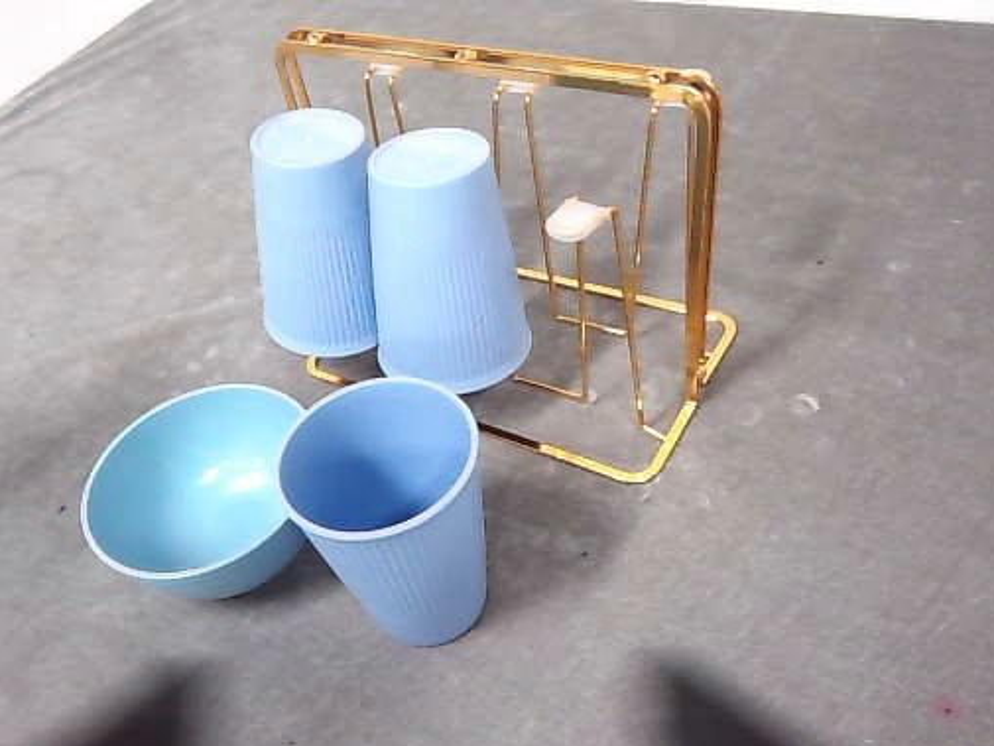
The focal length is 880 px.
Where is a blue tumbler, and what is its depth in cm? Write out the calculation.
Location: (453, 329)
Edges: (373, 265), (512, 256)
Size in pixels = sqrt((512 - 373)**2 + (265 - 256)**2) = 139 px
Physical size ~ 6.7 cm
Depth = focal length * physical size / size in pixels = 880 * 6.7 / 139 = 42.4 cm
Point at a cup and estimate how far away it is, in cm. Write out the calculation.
Location: (378, 463)
Edges: (373, 381), (390, 632)
Size in pixels = sqrt((390 - 373)**2 + (632 - 381)**2) = 252 px
Physical size ~ 11.2 cm
Depth = focal length * physical size / size in pixels = 880 * 11.2 / 252 = 39.1 cm
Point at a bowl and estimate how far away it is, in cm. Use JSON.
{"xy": [182, 510], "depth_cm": 47.3}
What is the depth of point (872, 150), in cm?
56.3
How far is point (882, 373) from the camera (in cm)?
45.2
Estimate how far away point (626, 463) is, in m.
0.45
